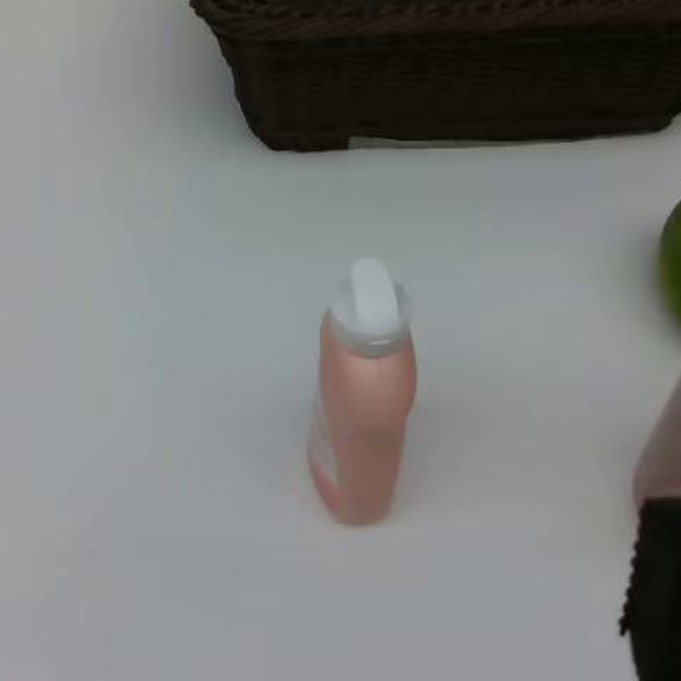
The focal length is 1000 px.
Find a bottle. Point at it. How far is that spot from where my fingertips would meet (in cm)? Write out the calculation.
Where the fingertips would meet: pixel (304, 536), depth ≈ 12.4 cm
Bottle: pixel (365, 396), depth ≈ 34.0 cm
Ahead = object depth − fingertip depth = 34.0 − 12.4 = 21.6 cm
Right of the fingertips ≈ 2.7 cm
Down from the fingertips ≈ 0.6 cm
Straight-line distance = √(ahead² + right² + down²) = √(21.6² + 2.7² + 0.6²) = 21.8 cm
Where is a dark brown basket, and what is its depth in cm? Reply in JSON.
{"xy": [380, 12], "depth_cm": 45.1}
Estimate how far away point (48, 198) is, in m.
0.513
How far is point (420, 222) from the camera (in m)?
0.509
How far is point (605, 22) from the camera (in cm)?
45.6
